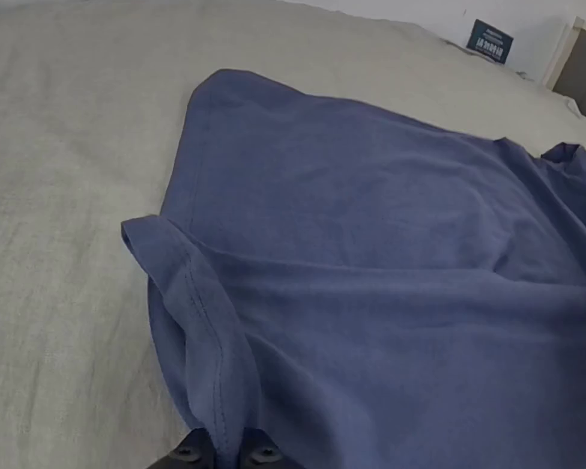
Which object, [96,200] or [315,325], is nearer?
[315,325]

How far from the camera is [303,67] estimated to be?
388 mm

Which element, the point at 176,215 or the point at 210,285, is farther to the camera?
the point at 176,215

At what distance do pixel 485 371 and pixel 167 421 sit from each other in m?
0.18

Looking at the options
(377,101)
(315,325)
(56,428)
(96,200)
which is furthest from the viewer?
(377,101)

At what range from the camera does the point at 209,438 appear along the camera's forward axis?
9.0cm

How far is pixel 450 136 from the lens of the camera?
0.34 m

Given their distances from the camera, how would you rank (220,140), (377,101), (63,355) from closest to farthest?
1. (63,355)
2. (220,140)
3. (377,101)

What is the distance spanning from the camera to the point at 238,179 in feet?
0.74

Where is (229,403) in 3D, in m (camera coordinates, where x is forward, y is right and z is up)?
(0.109, -0.021, -0.060)

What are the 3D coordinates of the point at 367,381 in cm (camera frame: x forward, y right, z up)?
(15.8, 3.9, -7.2)

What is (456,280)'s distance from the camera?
20.5cm

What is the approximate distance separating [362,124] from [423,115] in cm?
12.1

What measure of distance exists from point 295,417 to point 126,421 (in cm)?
7.5

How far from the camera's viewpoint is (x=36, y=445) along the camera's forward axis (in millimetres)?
96

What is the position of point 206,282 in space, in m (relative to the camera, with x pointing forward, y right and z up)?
(0.144, -0.037, -0.021)

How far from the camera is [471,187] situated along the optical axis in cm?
28.9

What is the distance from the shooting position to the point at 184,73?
1.057 ft

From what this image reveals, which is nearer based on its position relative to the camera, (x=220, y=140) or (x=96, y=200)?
(x=96, y=200)

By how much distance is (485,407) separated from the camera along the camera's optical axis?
0.540 ft

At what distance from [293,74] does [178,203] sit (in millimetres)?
242

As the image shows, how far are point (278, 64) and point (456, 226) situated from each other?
0.27 metres

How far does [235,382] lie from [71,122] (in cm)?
25.7
